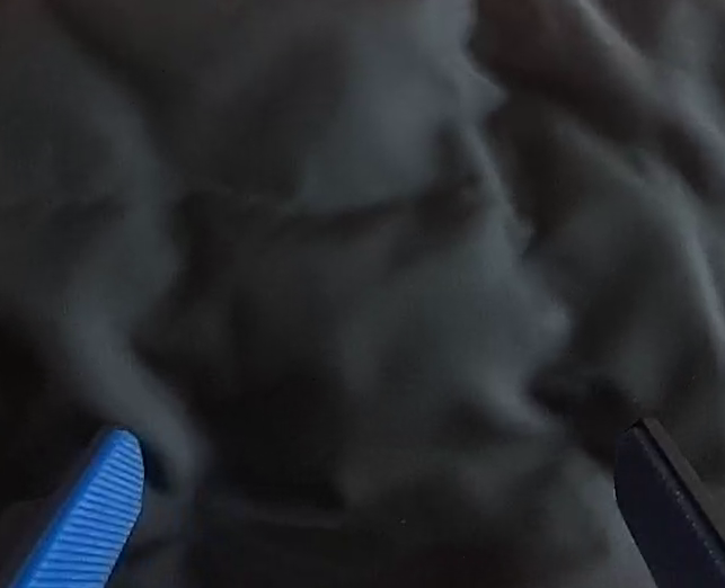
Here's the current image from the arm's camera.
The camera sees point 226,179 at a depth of 147 mm.
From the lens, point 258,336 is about 135 mm away.
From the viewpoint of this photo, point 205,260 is 141 mm away.
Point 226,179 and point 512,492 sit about 88 mm from each other.
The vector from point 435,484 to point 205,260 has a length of 65 mm.
